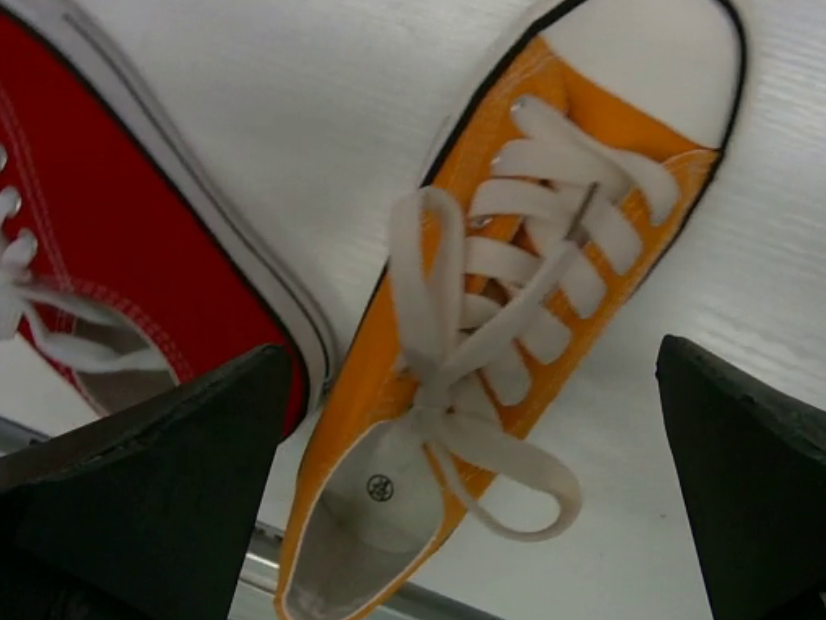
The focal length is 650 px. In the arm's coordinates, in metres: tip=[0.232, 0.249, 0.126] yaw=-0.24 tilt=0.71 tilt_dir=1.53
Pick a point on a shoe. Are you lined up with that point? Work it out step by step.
Shoe: at (573, 168)
Spot straight below the gripper: (487, 331)
Offset right in the image ≈ 0.021 m
Offset up in the image ≈ 0.042 m
Image right, in the arm's axes = (cos(yaw), sin(yaw)) = (cos(-0.24), sin(-0.24)) = (0.971, -0.238)
Image up, in the arm's axes = (-sin(yaw), cos(yaw)) = (0.238, 0.971)
Move = offset right * image right + offset up * image up = 0.021 * (0.971, -0.238) + 0.042 * (0.238, 0.971) = (0.030, 0.036) m
New position = tip + move = (0.232, 0.249) + (0.030, 0.036) = (0.262, 0.285) m
Distance to move = sqrt(0.030^2 + 0.036^2) = 0.047 m
Lined up (within 0.02 m)? 0.047 >= 0.02, so no
